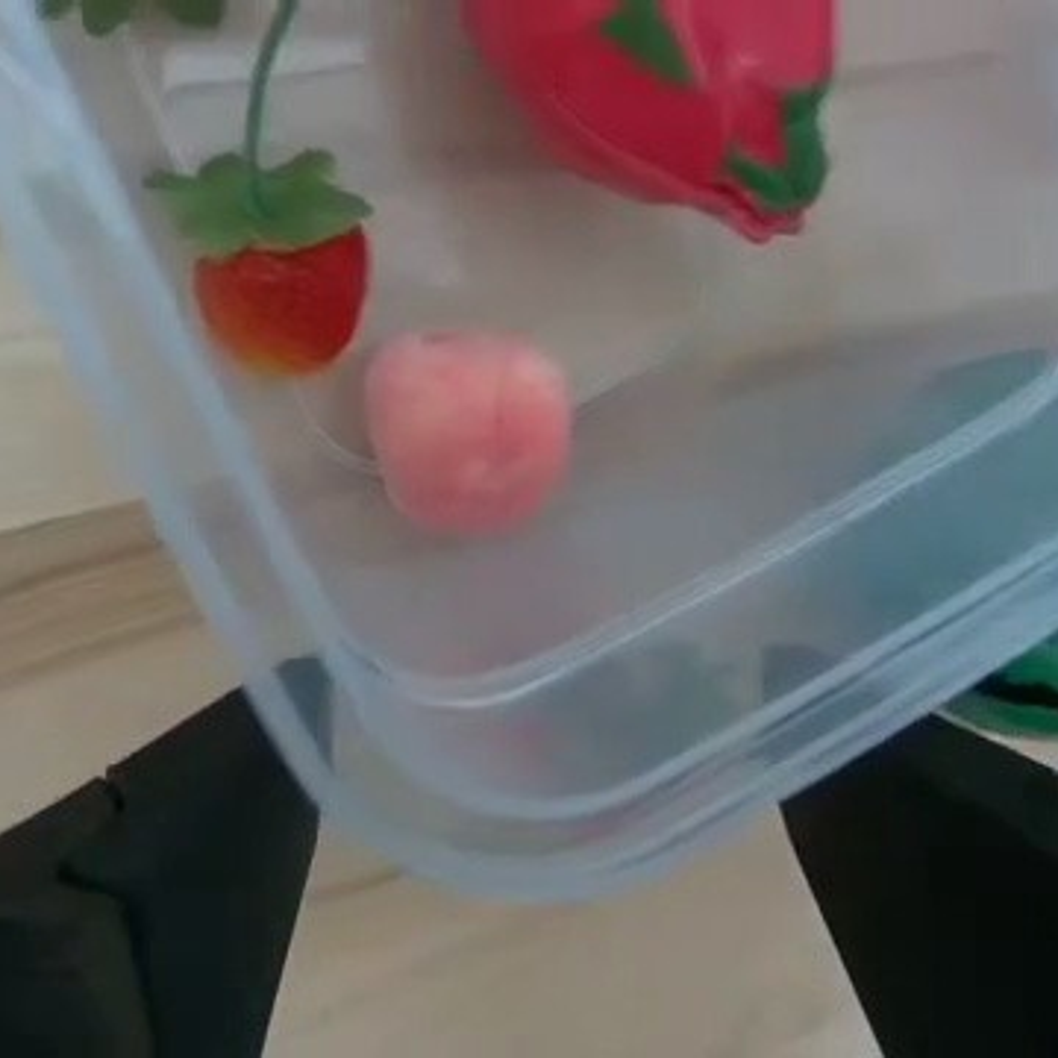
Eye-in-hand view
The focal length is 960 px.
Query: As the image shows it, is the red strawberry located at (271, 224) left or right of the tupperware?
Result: Left.
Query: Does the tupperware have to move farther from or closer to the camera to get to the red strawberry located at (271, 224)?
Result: Closer.
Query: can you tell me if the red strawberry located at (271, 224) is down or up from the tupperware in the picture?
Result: Up.
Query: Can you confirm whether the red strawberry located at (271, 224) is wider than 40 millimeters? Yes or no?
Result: No.
